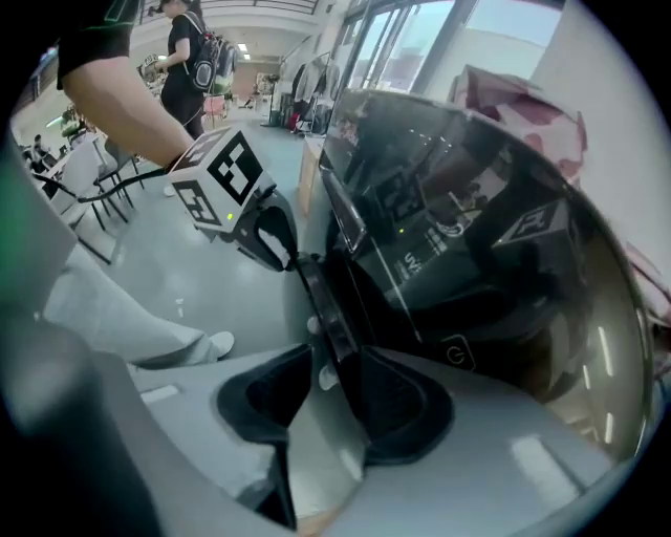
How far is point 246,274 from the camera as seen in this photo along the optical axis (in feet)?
2.803

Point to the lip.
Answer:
(328, 304)

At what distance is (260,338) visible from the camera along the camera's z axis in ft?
2.289

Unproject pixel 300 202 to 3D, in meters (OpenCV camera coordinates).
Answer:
(-0.315, -0.587, 1.327)

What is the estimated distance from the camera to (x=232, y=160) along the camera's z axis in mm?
113

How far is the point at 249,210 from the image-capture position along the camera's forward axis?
18.1cm

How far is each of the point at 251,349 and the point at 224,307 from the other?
0.261 m

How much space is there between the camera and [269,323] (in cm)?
75.0

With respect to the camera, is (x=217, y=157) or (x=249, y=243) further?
(x=249, y=243)

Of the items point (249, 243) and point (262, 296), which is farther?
point (262, 296)

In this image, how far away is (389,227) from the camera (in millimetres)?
116

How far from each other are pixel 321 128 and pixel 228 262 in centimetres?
285.3

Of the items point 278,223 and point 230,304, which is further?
point 230,304

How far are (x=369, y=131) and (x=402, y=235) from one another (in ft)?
0.371

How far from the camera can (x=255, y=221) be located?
190 millimetres

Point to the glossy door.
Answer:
(472, 262)

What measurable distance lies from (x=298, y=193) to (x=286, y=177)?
0.333 m

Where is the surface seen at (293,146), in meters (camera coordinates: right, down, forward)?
(-0.680, -1.951, 2.103)

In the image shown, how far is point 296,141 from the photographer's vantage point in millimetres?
2289
